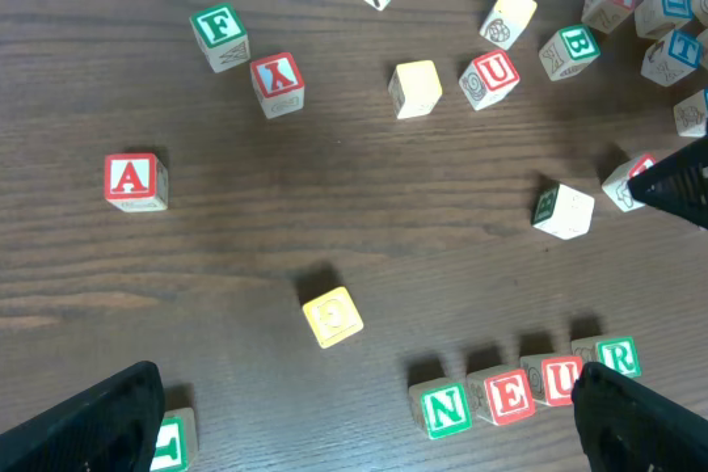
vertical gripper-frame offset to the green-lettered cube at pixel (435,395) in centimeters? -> down 13.8
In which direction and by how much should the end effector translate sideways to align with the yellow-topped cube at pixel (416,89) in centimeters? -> right 3.7
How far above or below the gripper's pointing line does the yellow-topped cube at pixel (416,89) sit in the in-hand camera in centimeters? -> up 3.1
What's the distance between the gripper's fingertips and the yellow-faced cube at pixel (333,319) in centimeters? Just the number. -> 17.6
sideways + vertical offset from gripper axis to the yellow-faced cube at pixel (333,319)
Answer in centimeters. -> left 1.9; down 9.4
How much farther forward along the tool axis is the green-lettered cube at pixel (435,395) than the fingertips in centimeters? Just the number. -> 12.8
